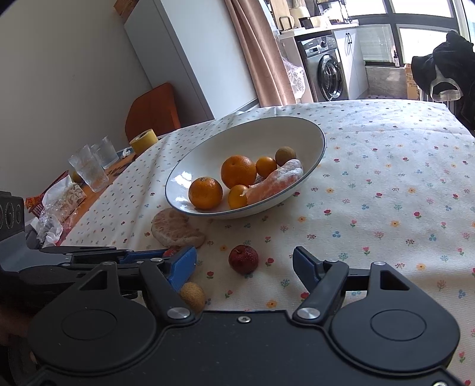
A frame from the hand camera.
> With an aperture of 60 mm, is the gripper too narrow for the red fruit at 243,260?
no
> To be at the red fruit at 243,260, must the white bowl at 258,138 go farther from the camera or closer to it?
closer
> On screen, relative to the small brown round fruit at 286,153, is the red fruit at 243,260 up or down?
down
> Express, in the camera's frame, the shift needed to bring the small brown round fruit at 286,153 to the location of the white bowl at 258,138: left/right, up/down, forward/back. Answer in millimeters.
left 27 mm, up 37 mm and forward 76 mm
